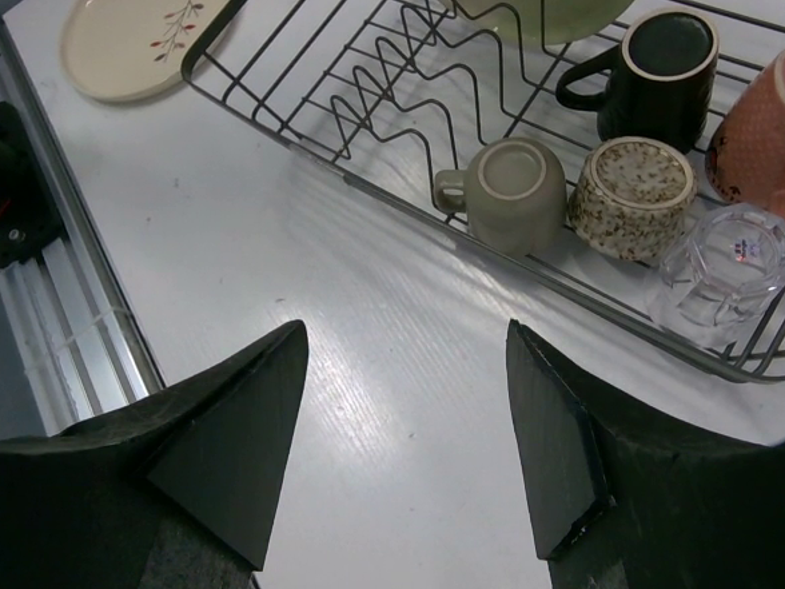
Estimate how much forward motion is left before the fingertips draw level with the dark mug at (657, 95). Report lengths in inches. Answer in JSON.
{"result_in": 7.2}
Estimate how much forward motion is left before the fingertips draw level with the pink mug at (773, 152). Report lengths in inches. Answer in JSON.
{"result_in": 5.7}
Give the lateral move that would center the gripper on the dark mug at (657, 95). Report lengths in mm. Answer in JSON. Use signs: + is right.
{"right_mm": 135}
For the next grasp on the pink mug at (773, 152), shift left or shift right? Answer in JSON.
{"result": "right"}
